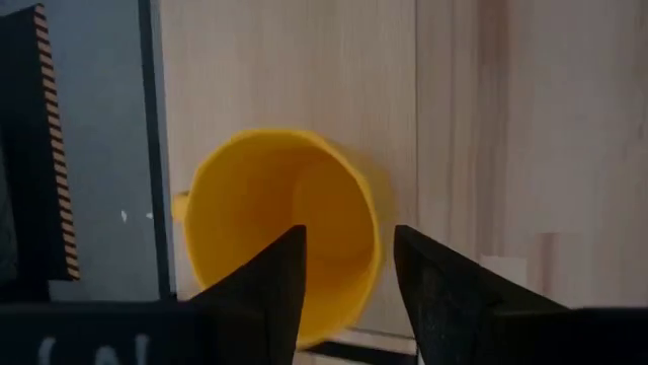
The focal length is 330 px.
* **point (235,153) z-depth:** 0.145 meters
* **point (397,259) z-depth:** 0.103 meters
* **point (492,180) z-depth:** 0.322 meters
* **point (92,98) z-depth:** 1.656 meters
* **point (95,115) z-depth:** 1.658 meters
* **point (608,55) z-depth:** 0.283 meters
